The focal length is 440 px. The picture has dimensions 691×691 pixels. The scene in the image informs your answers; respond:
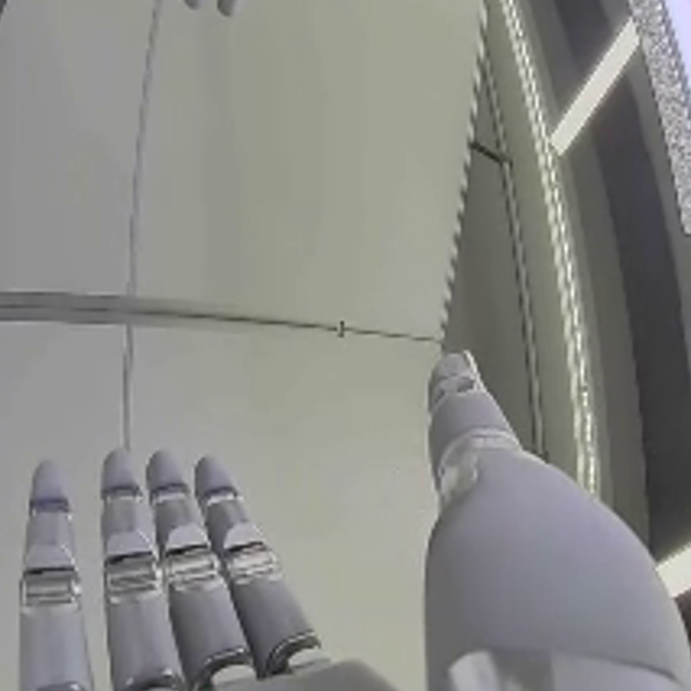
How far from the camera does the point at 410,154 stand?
1313 mm

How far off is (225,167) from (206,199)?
8.7 cm

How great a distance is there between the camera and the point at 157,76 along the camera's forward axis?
949 millimetres

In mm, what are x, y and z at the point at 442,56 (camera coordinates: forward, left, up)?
(1202, -288, 696)

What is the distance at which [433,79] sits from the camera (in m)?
1.227

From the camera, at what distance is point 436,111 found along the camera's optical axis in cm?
128.1

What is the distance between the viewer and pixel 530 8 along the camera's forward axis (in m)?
2.195

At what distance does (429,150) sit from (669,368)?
5.176 ft

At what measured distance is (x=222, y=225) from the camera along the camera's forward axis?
1162 mm

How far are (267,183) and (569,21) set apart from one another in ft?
6.525

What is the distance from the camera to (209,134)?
1.065 m

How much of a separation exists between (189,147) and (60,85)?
0.350 metres

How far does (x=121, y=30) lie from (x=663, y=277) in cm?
240.7

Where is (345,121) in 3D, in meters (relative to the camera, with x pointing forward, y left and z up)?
(1.193, -0.001, 0.510)

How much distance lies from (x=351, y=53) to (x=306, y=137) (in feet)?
0.736

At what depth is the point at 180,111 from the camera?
3.317 ft

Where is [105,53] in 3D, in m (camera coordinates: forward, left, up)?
(0.855, 0.548, 0.557)

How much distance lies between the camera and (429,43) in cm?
117.2
